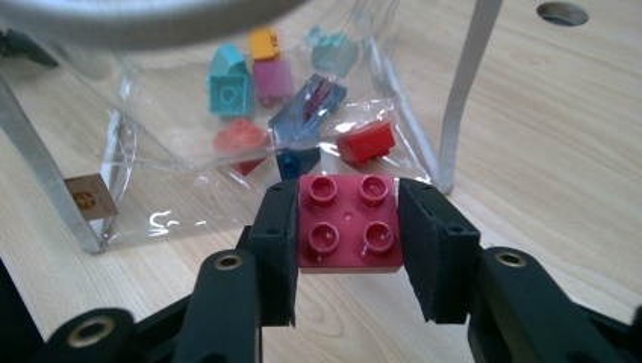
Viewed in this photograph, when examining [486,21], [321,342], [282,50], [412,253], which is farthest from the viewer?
[282,50]

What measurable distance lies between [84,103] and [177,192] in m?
0.155

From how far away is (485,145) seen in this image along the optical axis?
0.826 ft

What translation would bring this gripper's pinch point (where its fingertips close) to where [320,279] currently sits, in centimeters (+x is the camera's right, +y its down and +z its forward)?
(-0.9, 5.3, 8.8)

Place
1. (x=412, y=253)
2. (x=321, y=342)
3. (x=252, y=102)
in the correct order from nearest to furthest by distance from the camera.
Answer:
(x=412, y=253)
(x=321, y=342)
(x=252, y=102)

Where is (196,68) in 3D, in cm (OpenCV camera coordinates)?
(-12.3, -11.2, 32.4)

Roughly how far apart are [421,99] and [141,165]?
0.237 m

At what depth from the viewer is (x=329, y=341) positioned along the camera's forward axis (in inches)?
7.10

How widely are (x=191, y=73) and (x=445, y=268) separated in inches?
12.51

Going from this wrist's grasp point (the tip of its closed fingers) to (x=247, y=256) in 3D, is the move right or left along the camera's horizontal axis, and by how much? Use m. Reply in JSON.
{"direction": "left", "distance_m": 0.024}

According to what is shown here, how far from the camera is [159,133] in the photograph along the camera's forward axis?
276mm

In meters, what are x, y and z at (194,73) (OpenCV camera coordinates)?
(-0.123, -0.106, 0.320)

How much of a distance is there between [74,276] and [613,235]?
34.3 cm

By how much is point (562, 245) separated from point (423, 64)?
19.4cm

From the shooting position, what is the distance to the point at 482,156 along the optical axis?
24.6 cm

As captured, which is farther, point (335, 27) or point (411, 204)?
point (335, 27)

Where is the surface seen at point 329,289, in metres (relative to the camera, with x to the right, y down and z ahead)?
(0.005, 0.065, 0.196)

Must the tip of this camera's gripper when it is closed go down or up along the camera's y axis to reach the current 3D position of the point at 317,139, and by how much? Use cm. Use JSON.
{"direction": "up", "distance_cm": 3.9}

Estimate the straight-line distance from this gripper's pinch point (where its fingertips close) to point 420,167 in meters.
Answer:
0.147

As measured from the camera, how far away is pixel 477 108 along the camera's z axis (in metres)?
0.275

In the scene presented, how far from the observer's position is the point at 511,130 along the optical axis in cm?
25.9

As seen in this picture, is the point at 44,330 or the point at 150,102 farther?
the point at 150,102

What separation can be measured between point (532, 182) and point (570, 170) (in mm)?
31

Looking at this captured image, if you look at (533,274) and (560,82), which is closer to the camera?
(533,274)

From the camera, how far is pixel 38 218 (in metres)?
0.235

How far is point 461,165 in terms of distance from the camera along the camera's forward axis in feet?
0.794

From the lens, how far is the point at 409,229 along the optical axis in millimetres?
88
